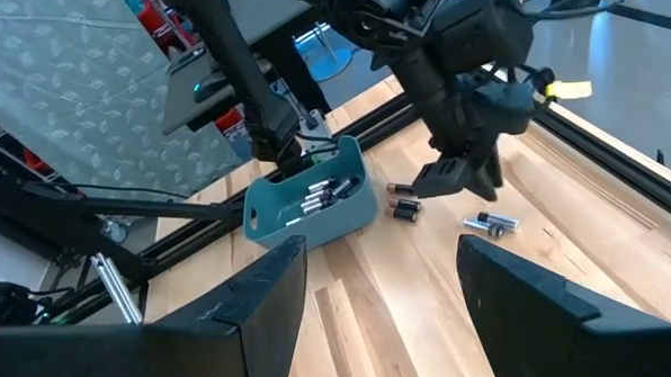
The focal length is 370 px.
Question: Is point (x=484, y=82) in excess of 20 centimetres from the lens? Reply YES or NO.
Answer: YES

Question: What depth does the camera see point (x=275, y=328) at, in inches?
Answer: roughly 3.0 inches

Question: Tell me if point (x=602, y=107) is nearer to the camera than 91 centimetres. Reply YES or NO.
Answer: NO

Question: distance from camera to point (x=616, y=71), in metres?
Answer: roughly 1.584 metres

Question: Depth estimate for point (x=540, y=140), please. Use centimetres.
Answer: roughly 50.2 centimetres

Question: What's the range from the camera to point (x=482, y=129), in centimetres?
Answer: roughly 37.5 centimetres

